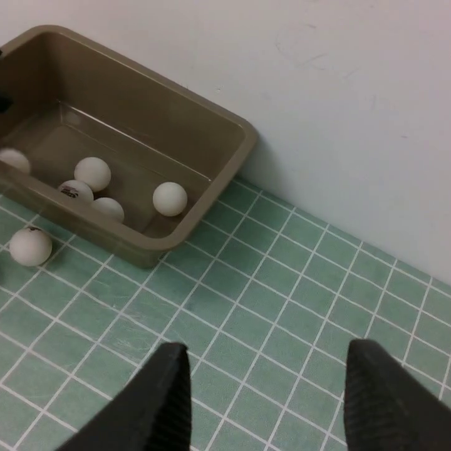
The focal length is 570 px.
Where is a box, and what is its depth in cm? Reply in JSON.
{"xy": [98, 107], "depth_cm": 72.3}
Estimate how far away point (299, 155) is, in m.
0.676
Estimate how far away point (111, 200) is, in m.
0.622
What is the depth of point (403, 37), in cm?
52.4
